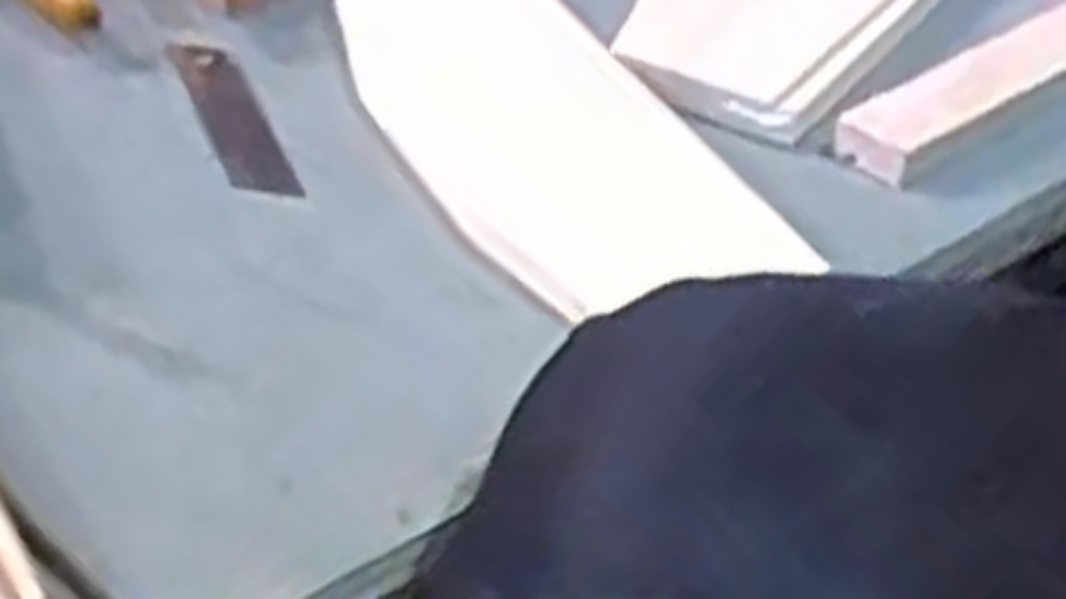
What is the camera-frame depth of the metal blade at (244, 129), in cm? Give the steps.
Edges: (193, 41), (271, 196)
Physical size across the line of sight: about 4.7 cm
Size in the image = sqrt((271 - 193)^2 + (196 - 41)^2) = 174 px
Focal length: about 1760 px
Depth = focal length * physical size / size in the image = 1760 * 4.7 / 174 = 47.5 cm
